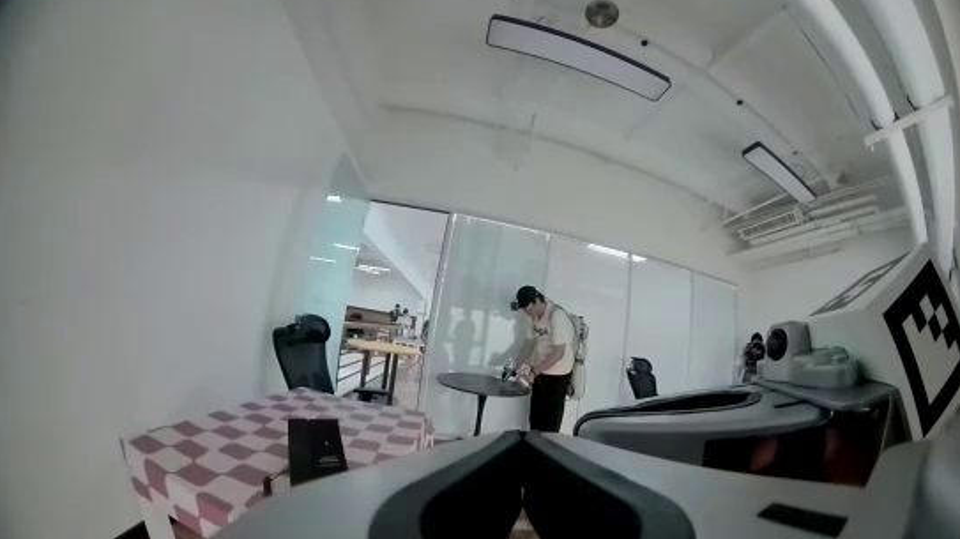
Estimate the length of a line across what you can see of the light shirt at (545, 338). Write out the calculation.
True size ~ 37.4 cm
Opposite edges: (529, 338), (573, 338)
Size in pixels = 573 - 529 = 44 px
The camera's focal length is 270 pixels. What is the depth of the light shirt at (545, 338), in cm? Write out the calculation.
Distance = focal length * true size / size in pixels = 270 * 37.4 / 44 = 229.5 cm
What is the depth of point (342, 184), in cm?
195.2
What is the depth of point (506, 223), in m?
2.860
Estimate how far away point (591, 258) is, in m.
3.028
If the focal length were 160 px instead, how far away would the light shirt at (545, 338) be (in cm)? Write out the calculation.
Distance = focal length * true size / size in pixels = 160 * 37.4 / 44 = 136.0 cm
